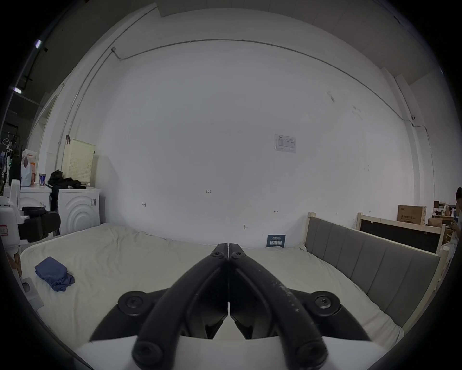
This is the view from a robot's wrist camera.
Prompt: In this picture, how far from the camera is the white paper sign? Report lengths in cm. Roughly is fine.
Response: 120 centimeters

